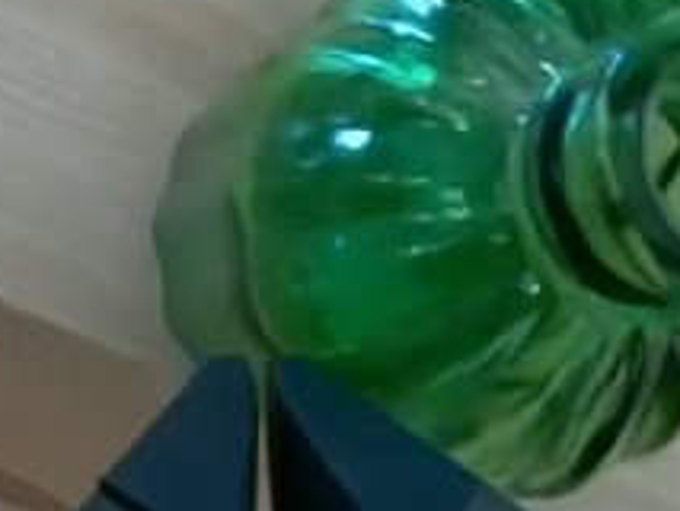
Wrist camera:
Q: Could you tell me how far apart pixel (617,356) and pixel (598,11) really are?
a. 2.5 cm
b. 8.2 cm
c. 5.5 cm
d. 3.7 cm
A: d
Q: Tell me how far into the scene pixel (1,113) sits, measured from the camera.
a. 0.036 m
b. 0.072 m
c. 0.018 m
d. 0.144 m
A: d
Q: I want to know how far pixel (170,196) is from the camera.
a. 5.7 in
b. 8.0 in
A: a
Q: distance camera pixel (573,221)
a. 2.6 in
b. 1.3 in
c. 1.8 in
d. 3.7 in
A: d
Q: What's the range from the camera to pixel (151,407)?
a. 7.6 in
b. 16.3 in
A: a
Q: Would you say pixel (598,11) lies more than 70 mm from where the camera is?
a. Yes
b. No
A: a
